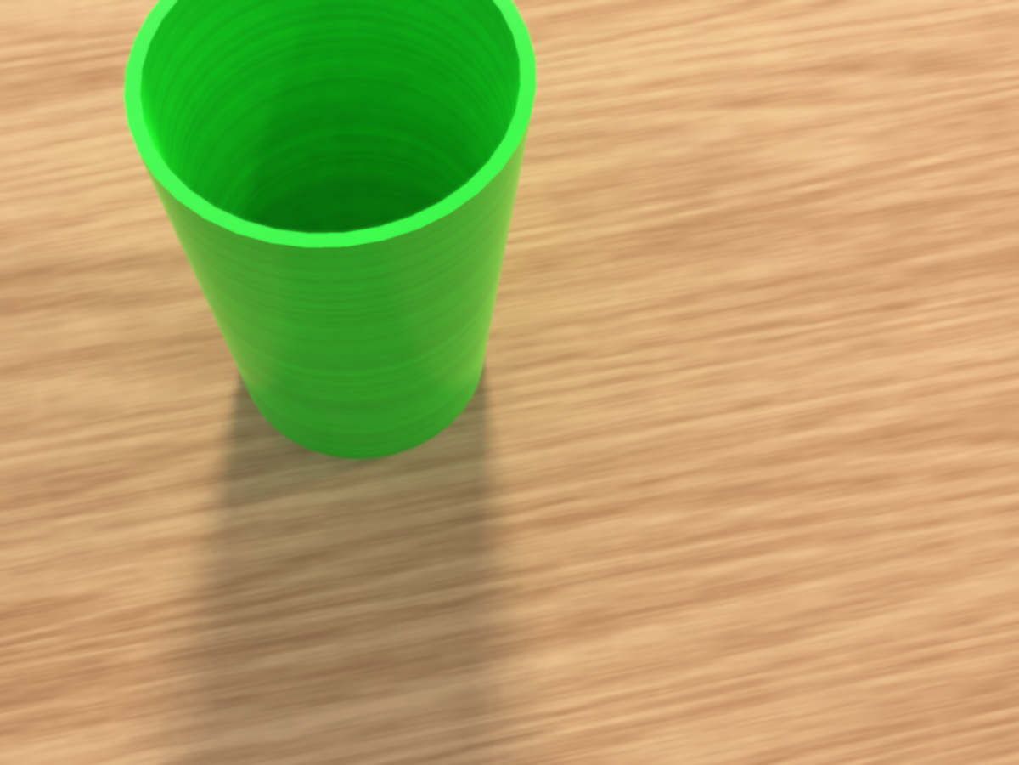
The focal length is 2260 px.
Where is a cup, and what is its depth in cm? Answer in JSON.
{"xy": [340, 161], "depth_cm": 48.7}
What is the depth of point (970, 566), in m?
0.475
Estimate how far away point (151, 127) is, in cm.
42.2
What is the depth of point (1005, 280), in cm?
51.2
